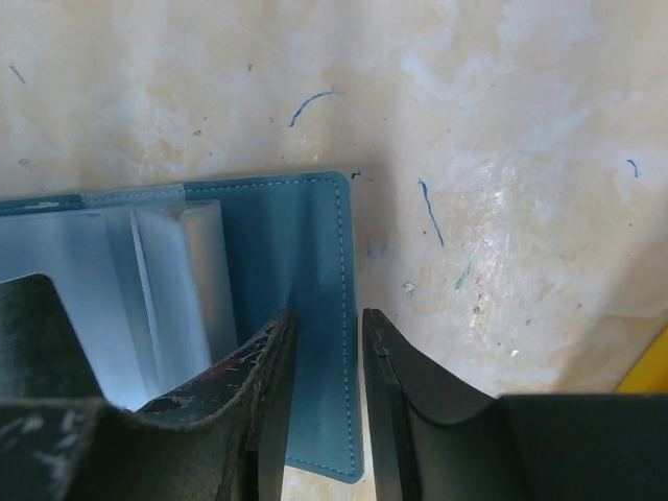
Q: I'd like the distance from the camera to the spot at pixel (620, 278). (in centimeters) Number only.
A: 15.4
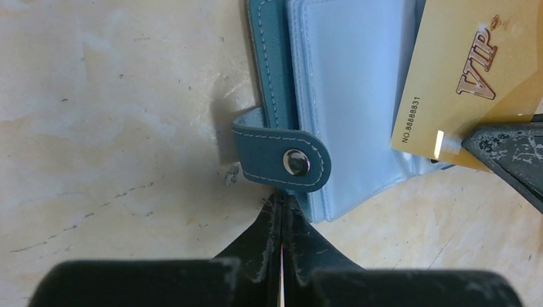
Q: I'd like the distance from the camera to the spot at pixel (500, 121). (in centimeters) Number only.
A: 14.5
